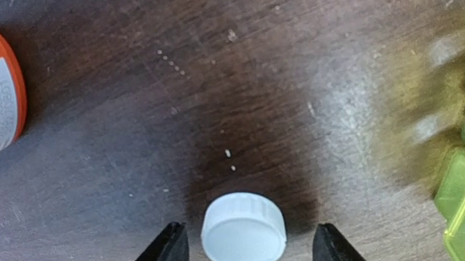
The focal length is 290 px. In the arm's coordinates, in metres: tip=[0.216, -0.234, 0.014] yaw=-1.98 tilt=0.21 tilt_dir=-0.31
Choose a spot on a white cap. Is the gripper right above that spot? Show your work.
White cap: at (243, 235)
Where the gripper would land: (251, 238)
Gap right in the picture ≈ -0.002 m
Gap up in the picture ≈ 0.006 m
Picture right, in the arm's axes = (cos(yaw), sin(yaw)) = (cos(-1.98), sin(-1.98)) = (-0.398, -0.917)
Picture up, in the arm's axes = (-sin(yaw), cos(yaw)) = (0.917, -0.398)
Move = gap right · picture right + gap up · picture up = -0.002 · (-0.398, -0.917) + 0.006 · (0.917, -0.398) = (0.006, -0.001) m
Target = tip + move = (0.216, -0.234) + (0.006, -0.001) = (0.222, -0.235) m
Distance to move = √(0.006² + (-0.001)²) = 0.006 m
Lined up (within 0.02 m)? 0.006 < 0.02, so yes
